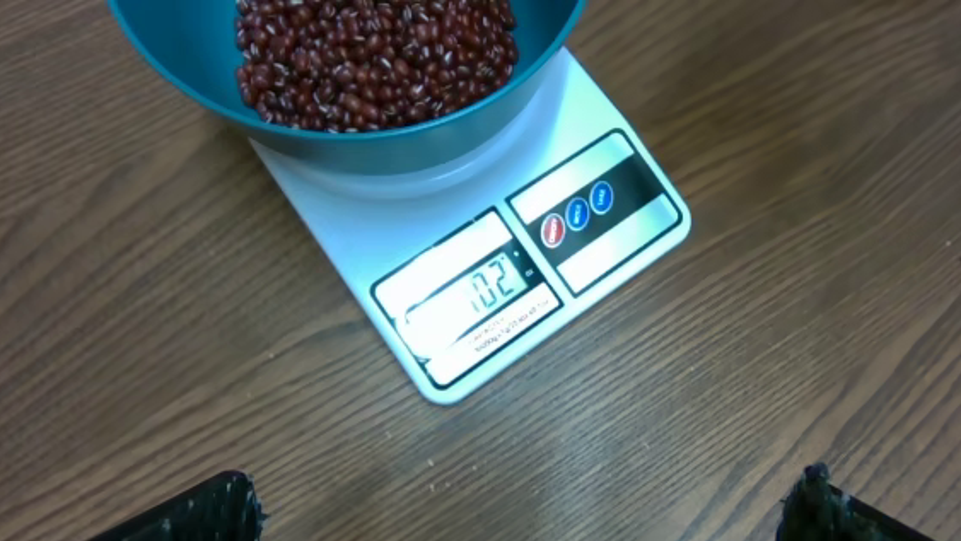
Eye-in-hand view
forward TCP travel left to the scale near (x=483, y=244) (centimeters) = 17
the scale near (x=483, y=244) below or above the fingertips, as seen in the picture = above
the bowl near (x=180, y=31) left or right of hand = left
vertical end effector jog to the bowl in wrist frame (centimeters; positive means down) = -8
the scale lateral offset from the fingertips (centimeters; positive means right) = -2
